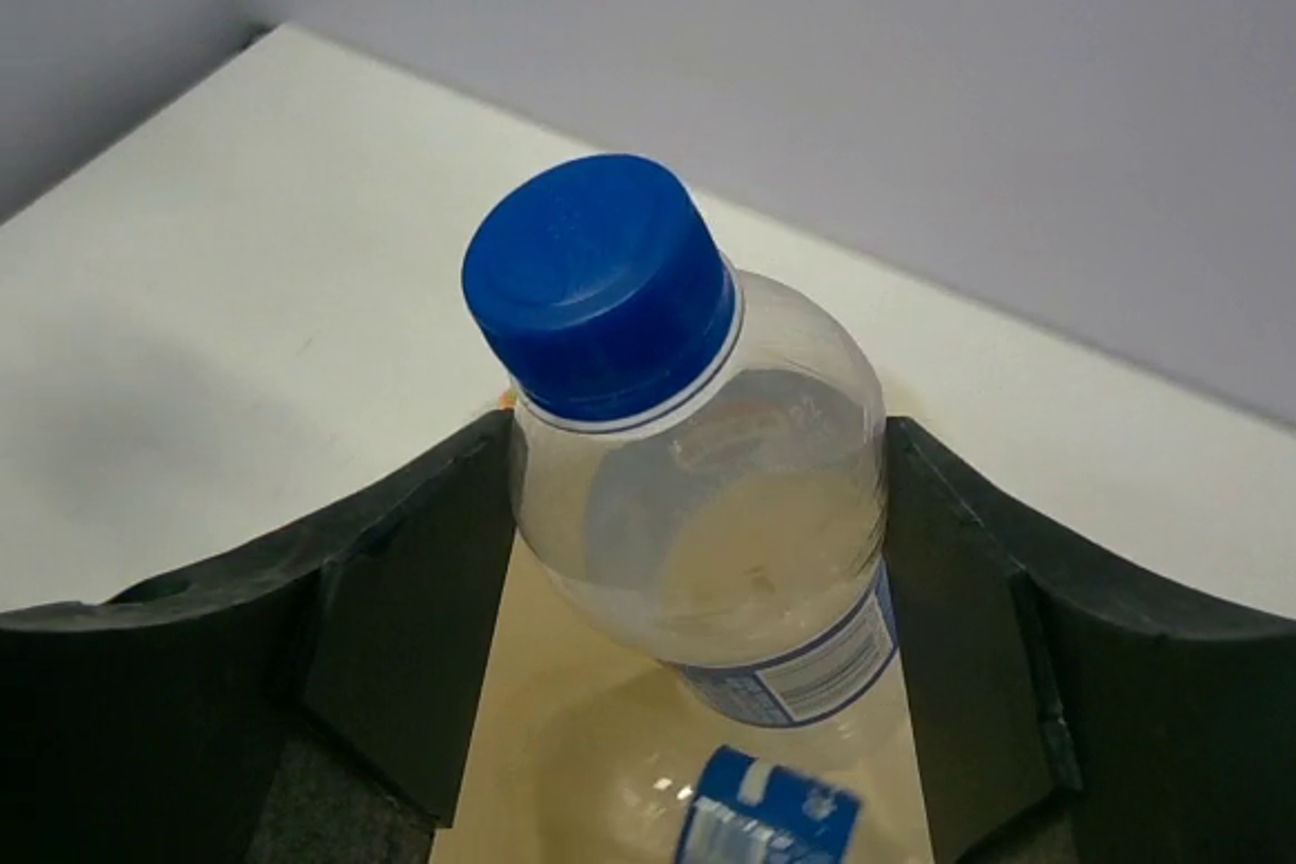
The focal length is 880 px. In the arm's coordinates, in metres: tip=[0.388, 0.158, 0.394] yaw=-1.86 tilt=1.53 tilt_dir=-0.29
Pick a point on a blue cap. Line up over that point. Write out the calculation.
Blue cap: at (602, 295)
Going straight down, the gripper lands at: (698, 435)
Gap right in the image ≈ -0.010 m
Gap up in the image ≈ -0.009 m (measured parallel to the ground, though from here the point appears above the landing spot)
Image right, in the arm's axes = (cos(yaw), sin(yaw)) = (cos(-1.86), sin(-1.86)) = (-0.285, -0.958)
Image up, in the arm's axes = (-sin(yaw), cos(yaw)) = (0.958, -0.285)
Move = gap right · image right + gap up · image up = -0.010 · (-0.285, -0.958) + (-0.009) · (0.958, -0.285) = (-0.006, 0.012) m
Target = tip + move = (0.388, 0.158) + (-0.006, 0.012) = (0.382, 0.170) m
Length of the move = √((-0.006)² + 0.012²) = 0.013 m
Lined up before moving (within 0.02 m)? 0.013 < 0.02, so yes
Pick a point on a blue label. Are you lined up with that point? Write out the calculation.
Blue label: at (753, 813)
Going straight down, the gripper lands at: (698, 435)
Gap right in the image ≈ 0.011 m
Gap up in the image ≈ -0.013 m
Image right, in the arm's axes = (cos(yaw), sin(yaw)) = (cos(-1.86), sin(-1.86)) = (-0.285, -0.958)
Image up, in the arm's axes = (-sin(yaw), cos(yaw)) = (0.958, -0.285)
Move = gap right · image right + gap up · image up = 0.011 · (-0.285, -0.958) + (-0.013) · (0.958, -0.285) = (-0.016, -0.007) m
Target = tip + move = (0.388, 0.158) + (-0.016, -0.007) = (0.372, 0.151) m
Length of the move = √((-0.016)² + (-0.007)²) = 0.017 m
Lined up (within 0.02 m)? 0.017 < 0.02, so yes
